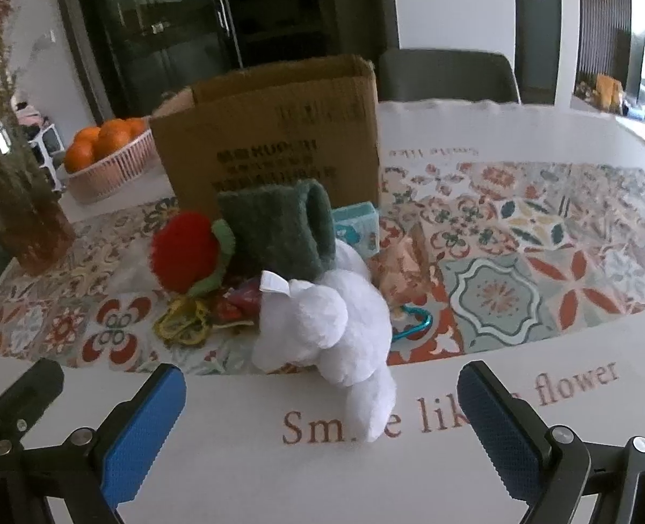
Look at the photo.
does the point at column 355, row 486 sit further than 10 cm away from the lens Yes.
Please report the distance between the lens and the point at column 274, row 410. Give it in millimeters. Around 218 mm.
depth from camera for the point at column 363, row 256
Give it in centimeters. Around 29.1 cm.
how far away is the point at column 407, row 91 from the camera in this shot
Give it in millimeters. Around 669 mm.
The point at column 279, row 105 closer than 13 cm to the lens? No.
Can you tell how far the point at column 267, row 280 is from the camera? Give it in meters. Around 0.196 m.
